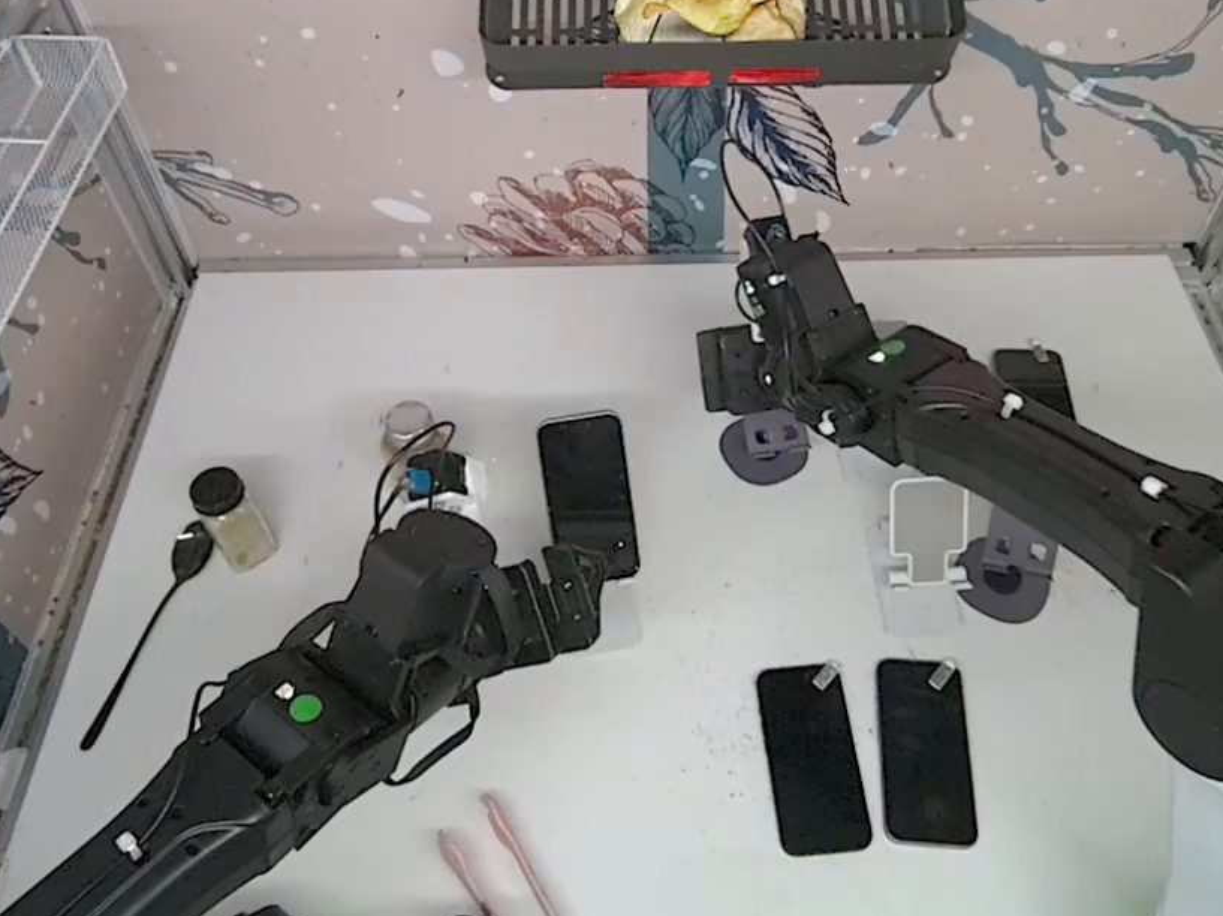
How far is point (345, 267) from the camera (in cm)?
126.7
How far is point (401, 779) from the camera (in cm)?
62.4
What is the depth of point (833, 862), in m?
0.83
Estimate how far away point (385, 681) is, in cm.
57.3
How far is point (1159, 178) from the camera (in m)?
1.21
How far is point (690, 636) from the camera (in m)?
0.94
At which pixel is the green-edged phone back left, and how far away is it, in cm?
(587, 476), 89.9 cm
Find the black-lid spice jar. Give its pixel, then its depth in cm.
(241, 535), 94.3 cm
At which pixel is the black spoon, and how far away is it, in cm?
(192, 547), 99.4 cm
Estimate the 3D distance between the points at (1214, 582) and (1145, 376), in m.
0.68
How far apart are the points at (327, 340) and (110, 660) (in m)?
0.39
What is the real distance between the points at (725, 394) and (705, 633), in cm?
23.5
